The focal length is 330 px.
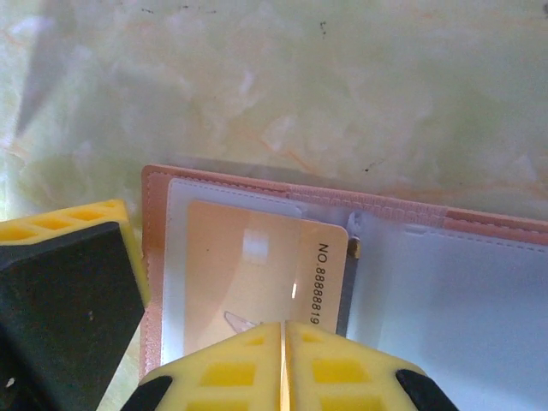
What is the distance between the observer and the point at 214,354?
0.07 metres

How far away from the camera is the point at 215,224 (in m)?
0.12

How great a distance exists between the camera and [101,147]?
0.454 ft

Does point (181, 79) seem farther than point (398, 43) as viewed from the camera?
Yes

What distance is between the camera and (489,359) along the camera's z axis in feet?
0.29

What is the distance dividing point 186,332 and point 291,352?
0.07m

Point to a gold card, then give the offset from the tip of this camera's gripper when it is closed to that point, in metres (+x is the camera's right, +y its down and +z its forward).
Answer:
[257, 265], offset (-0.008, -0.016, 0.021)

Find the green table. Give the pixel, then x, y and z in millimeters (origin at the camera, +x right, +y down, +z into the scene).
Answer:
[342,86], at (19, -35, 96)

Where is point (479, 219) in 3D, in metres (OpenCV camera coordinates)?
(0.053, 0.004, 0.086)

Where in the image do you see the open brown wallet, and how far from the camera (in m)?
(479, 227), 0.086 m

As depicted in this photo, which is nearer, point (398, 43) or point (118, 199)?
point (398, 43)

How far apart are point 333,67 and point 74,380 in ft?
0.36

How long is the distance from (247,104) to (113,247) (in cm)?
6.0

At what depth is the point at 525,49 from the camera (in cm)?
7.8

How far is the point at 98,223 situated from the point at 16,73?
0.11 m

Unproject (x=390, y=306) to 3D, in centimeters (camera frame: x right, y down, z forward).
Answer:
(3.3, 2.9, 9.7)

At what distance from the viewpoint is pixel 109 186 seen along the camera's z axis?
139 mm

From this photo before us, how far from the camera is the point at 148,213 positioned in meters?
0.13

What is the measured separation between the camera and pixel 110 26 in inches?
5.02
